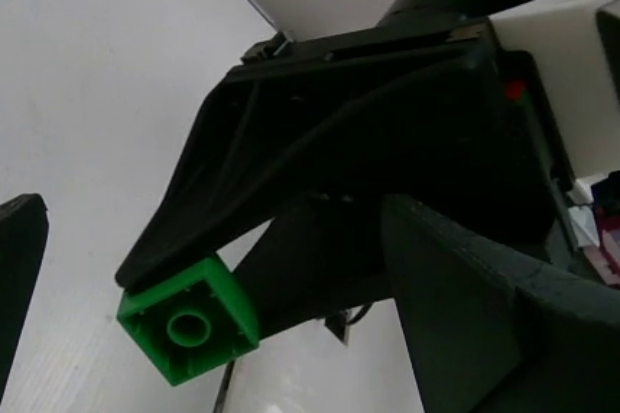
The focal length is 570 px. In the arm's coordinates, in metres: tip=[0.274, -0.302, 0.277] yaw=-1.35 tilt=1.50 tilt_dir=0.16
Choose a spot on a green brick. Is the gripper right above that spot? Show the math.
Green brick: pixel (192, 322)
Going straight down, the gripper lands at: (129, 249)
Gap right in the picture ≈ 0.023 m
Gap up in the picture ≈ -0.018 m
Picture right, in the arm's axes = (cos(yaw), sin(yaw)) = (cos(-1.35), sin(-1.35)) = (0.219, -0.976)
Picture up, in the arm's axes = (-sin(yaw), cos(yaw)) = (0.976, 0.219)
Move = gap right × picture right + gap up × picture up = 0.023 × (0.219, -0.976) + (-0.018) × (0.976, 0.219) = (-0.013, -0.026) m
Target = tip + move = (0.274, -0.302) + (-0.013, -0.026) = (0.261, -0.328) m
Distance to move = √((-0.013)² + (-0.026)²) = 0.029 m
Lined up (within 0.02 m)? 0.029 ≥ 0.02, so no
